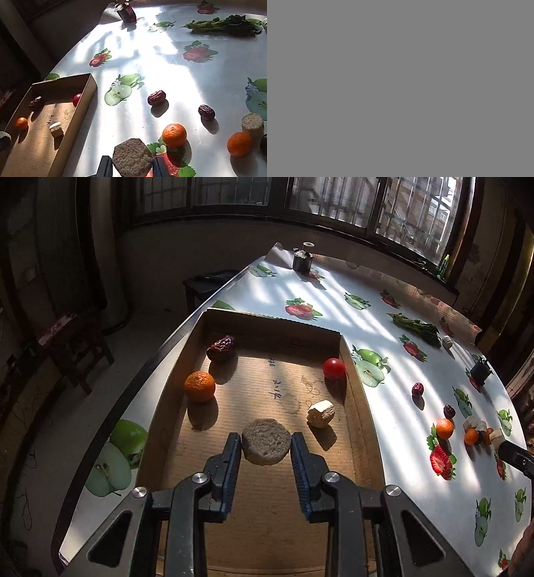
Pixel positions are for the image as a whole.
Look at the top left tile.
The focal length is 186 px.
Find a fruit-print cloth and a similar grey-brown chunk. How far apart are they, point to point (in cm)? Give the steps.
Fruit-print cloth: at (193, 73), depth ≈ 32.2 cm
Similar grey-brown chunk: at (131, 157), depth ≈ 11.8 cm
Offset across the image ≈ 15.4 cm
Depth offset = 32.2 − 11.8 = 20.4 cm
Total distance = √(offset across the image² + depth offset²) = √(15.4² + 20.4²) = 25.6 cm
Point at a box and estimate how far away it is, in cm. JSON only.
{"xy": [85, 98], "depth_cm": 35.6}
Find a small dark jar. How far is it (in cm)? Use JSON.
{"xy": [128, 12], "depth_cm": 60.3}
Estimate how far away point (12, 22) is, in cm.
145.6
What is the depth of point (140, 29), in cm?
53.4
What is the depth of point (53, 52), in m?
2.017
